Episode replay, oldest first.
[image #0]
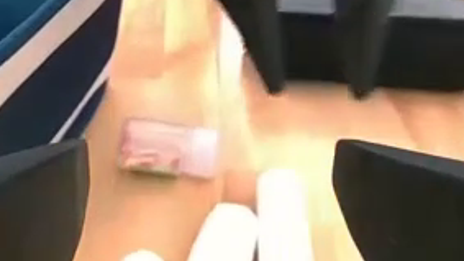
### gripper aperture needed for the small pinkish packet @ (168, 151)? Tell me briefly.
Looks like 33 millimeters.

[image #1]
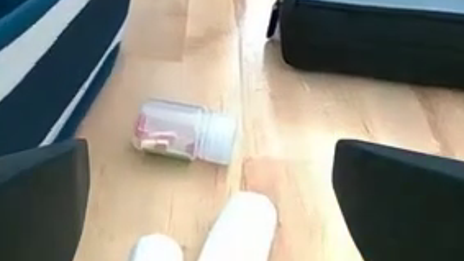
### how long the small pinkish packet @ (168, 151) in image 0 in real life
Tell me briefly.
63 millimeters or so.

